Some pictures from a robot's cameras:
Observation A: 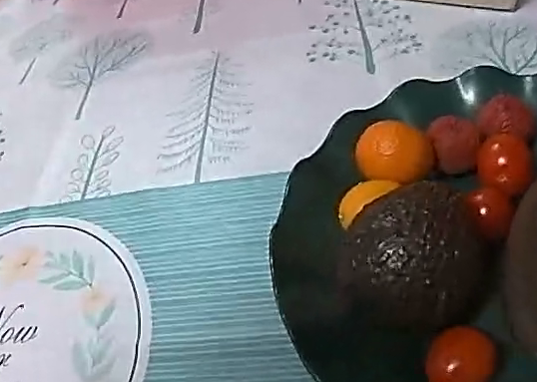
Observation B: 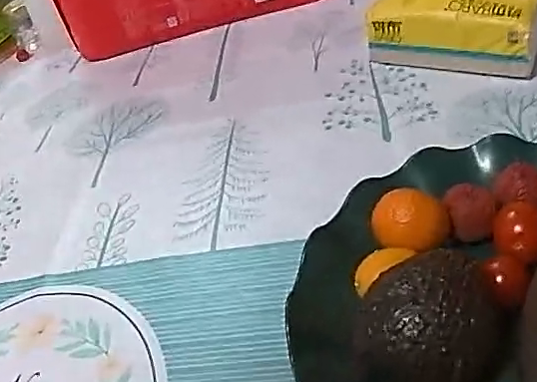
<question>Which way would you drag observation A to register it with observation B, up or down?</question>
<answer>down</answer>
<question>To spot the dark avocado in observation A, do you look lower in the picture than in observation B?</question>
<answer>no</answer>
